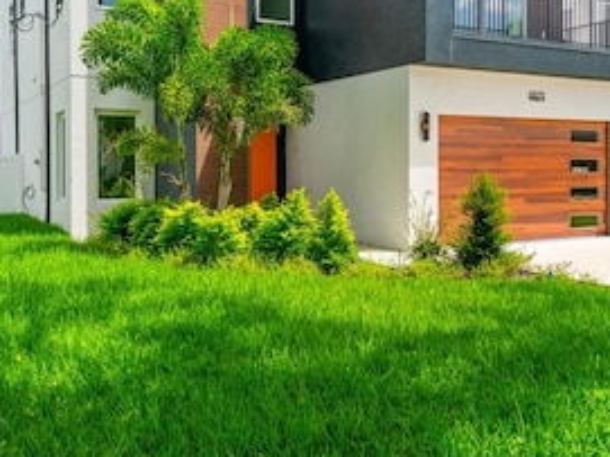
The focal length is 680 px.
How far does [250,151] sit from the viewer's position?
11.7 metres

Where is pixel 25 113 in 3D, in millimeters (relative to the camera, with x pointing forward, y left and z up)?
(14001, 5981, 2464)

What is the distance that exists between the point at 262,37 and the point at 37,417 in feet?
21.6

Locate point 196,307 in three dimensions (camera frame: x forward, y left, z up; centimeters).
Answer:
(532, 86, -61)

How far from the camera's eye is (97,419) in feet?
10.5

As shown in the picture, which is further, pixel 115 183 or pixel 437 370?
pixel 115 183

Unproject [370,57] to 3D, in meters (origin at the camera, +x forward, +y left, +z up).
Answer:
(10.23, -0.98, 2.62)

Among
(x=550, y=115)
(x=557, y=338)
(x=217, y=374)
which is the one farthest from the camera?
(x=550, y=115)

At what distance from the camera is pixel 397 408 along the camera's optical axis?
131 inches

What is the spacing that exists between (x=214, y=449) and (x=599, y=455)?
5.03ft

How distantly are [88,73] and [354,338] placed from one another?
734 centimetres

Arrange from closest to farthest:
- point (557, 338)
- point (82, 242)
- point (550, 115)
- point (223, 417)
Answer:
point (223, 417)
point (557, 338)
point (82, 242)
point (550, 115)

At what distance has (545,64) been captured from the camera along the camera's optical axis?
10497 mm

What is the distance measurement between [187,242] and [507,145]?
580 cm

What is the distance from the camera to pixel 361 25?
10.4m

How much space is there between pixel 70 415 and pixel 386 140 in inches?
304

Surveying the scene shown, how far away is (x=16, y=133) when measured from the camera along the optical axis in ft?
50.2

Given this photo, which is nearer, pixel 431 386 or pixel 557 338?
pixel 431 386

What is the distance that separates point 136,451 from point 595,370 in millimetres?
2538

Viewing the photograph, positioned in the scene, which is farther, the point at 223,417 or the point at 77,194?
the point at 77,194

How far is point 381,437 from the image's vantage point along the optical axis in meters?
2.99

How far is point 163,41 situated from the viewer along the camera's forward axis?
338 inches

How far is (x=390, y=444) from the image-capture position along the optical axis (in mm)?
2922
